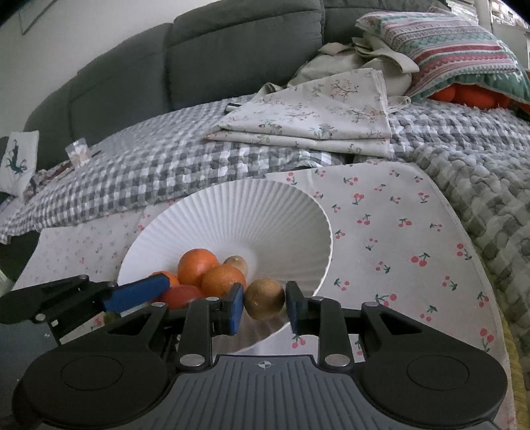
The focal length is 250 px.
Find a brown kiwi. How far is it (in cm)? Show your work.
Position in the image: (265, 303)
Endpoints: (261, 278), (266, 319)
Size in pixels = sqrt((266 - 261)^2 + (319 - 278)^2) = 41 px
Real size ≈ 2.3 cm
Depth = focal length * real size / size in pixels = 250 * 2.3 / 41 = 14.0 cm
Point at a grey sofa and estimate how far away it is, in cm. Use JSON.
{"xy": [199, 50], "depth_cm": 68.2}
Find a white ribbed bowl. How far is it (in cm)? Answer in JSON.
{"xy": [252, 212], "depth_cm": 27.9}
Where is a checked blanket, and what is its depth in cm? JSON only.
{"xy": [159, 159], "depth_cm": 40.9}
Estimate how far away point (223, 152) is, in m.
0.375
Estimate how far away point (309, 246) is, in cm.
21.2
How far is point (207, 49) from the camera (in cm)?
67.5
